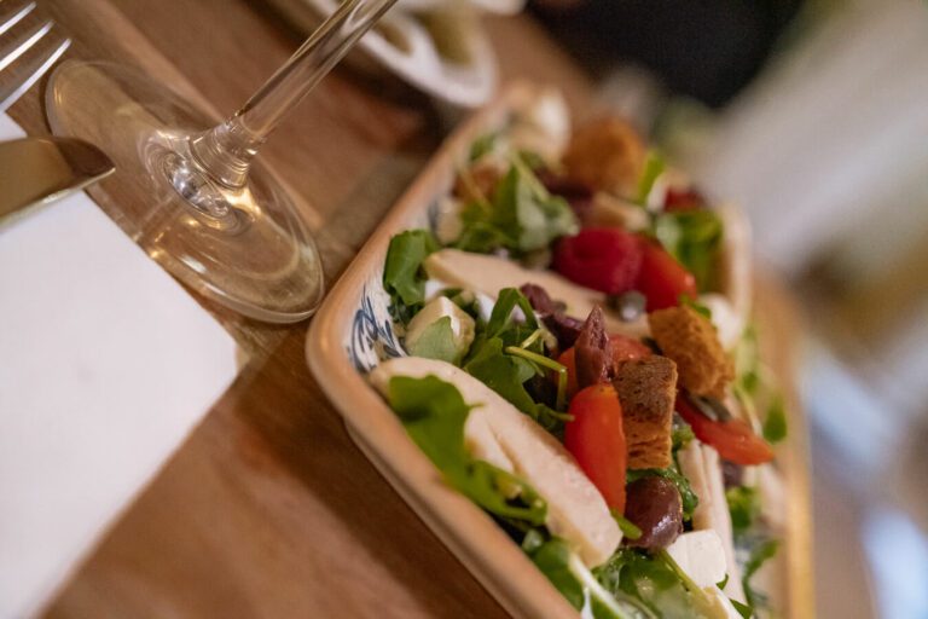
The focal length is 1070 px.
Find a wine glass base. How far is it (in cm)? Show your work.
Location: (181, 203)
Endpoints: (58, 68), (309, 314)
Span in pixels = √((309 − 58)² + (314 − 68)²) = 351 px
True span ≈ 8.3 cm
Depth = focal length × true span ÷ span in pixels = 1070 × 8.3 ÷ 351 = 25.3 cm
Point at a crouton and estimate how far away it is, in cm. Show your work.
Location: (648, 410)
Endpoints: (645, 357), (649, 468)
Span in pixels = √((649 − 645)² + (468 − 357)²) = 111 px
True span ≈ 2.6 cm
Depth = focal length × true span ÷ span in pixels = 1070 × 2.6 ÷ 111 = 25.1 cm
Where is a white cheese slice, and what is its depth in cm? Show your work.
Location: (523, 458)
Endpoints: (402, 357), (618, 545)
Span in pixels = √((618 − 402)² + (545 − 357)²) = 286 px
True span ≈ 6.2 cm
Depth = focal length × true span ÷ span in pixels = 1070 × 6.2 ÷ 286 = 23.2 cm
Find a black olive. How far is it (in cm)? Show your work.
Location: (654, 512)
Endpoints: (650, 476), (657, 549)
Span in pixels = √((657 − 650)² + (549 − 476)²) = 73 px
True span ≈ 1.7 cm
Depth = focal length × true span ÷ span in pixels = 1070 × 1.7 ÷ 73 = 24.9 cm
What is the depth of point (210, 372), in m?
0.238
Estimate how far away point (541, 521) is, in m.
0.226
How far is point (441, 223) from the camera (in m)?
0.325
